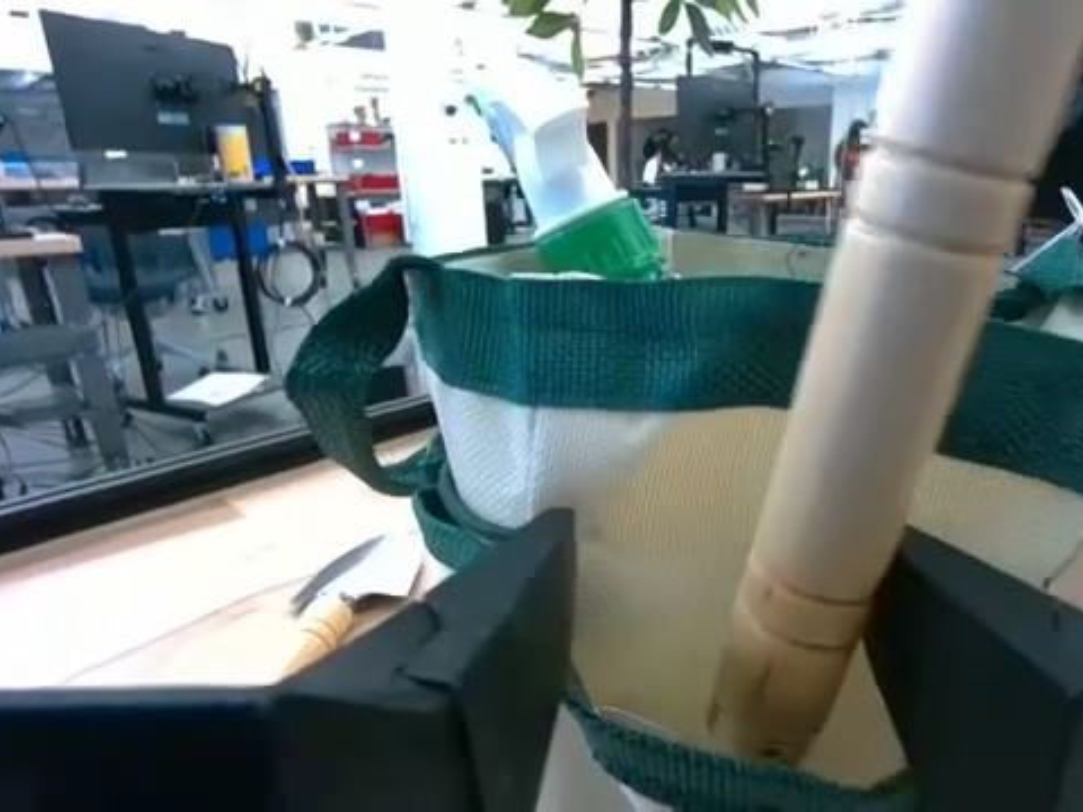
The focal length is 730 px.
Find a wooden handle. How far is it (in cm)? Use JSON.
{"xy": [323, 621], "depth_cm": 30.3}
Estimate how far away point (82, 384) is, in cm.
235.9
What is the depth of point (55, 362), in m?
2.246
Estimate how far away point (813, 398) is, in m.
0.077
